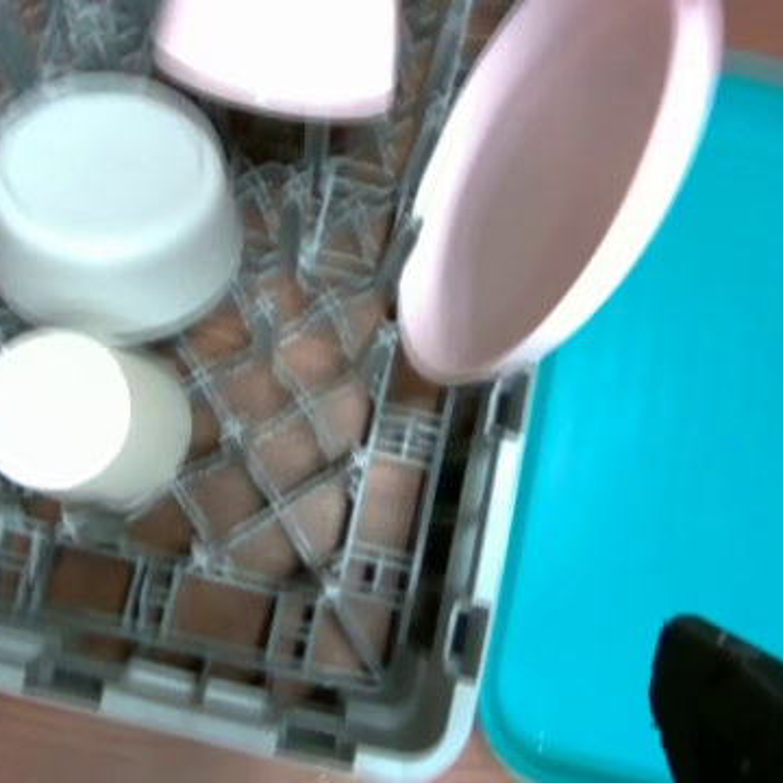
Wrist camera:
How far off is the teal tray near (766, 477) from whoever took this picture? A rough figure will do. 15 inches
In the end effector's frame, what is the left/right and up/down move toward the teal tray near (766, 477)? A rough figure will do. 10 inches right, 6 inches down
